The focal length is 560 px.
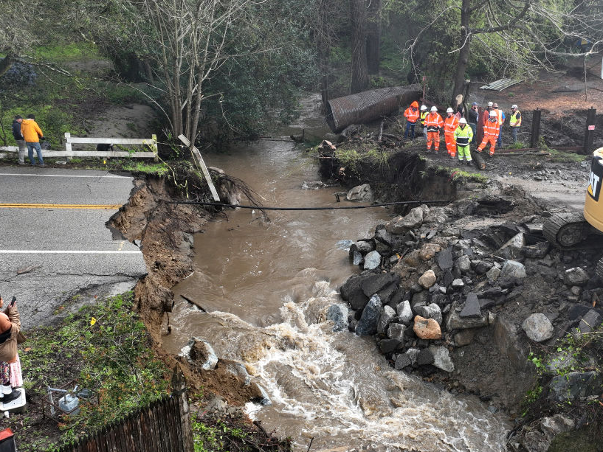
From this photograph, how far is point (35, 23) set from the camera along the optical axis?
14.4m

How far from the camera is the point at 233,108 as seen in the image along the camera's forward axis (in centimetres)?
1974

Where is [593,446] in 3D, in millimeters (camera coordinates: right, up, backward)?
(3836, -2904, -7425)

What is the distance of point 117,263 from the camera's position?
950 centimetres

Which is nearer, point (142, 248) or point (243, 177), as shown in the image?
point (142, 248)

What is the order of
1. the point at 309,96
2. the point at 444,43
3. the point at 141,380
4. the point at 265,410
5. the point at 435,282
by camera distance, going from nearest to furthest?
the point at 141,380 → the point at 265,410 → the point at 435,282 → the point at 444,43 → the point at 309,96

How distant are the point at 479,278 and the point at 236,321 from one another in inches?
176

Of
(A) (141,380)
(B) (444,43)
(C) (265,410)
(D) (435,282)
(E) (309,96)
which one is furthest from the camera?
(E) (309,96)

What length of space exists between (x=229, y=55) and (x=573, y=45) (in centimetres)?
1848

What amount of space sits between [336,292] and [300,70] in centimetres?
1202

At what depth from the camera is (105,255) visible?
977cm

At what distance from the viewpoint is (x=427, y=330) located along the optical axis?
9230mm

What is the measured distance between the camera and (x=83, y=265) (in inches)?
367

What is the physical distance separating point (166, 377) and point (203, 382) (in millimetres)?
1000

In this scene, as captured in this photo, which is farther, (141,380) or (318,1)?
(318,1)

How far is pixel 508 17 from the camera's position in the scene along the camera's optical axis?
808 inches

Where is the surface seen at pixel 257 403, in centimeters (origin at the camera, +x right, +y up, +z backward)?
(-64, -263, -826)

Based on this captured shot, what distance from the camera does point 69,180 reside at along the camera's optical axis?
45.0ft

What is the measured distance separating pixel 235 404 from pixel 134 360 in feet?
5.40

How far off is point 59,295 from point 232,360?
2.89m

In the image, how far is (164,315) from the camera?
9.99m

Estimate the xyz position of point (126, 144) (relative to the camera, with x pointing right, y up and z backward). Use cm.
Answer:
(-497, 233, -1570)
